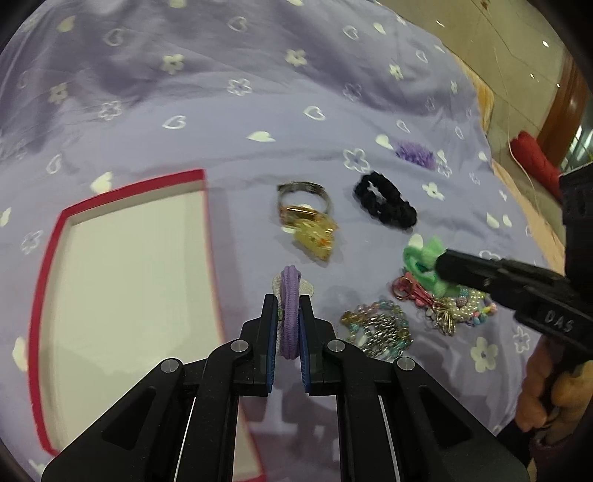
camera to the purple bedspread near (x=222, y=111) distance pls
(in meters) 0.319 m.
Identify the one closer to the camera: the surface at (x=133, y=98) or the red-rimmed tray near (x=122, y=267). The red-rimmed tray near (x=122, y=267).
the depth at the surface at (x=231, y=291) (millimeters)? 184 mm.
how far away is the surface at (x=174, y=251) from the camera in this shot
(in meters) 0.199 m.
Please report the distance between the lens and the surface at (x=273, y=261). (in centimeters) 20.6 cm.
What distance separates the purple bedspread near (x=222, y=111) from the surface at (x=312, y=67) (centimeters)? 22.4 cm.
